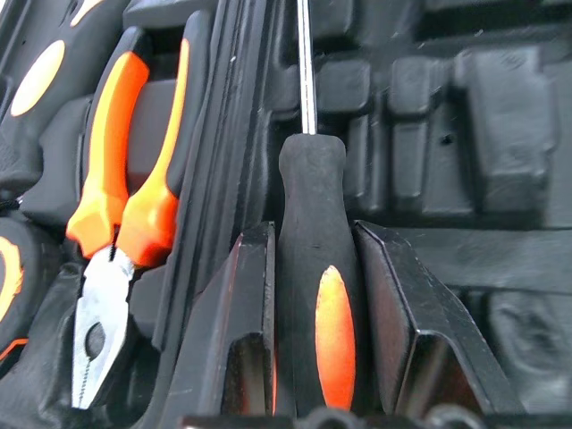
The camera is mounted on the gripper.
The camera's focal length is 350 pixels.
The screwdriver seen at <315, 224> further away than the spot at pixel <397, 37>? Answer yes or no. no
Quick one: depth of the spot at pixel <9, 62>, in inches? I'd say 7.7 inches.
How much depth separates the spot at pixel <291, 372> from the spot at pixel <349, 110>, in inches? I'd say 1.6 inches.
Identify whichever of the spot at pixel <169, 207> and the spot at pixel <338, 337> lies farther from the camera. I think the spot at pixel <169, 207>.
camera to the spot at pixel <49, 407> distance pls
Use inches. Estimated at 4.1 inches.
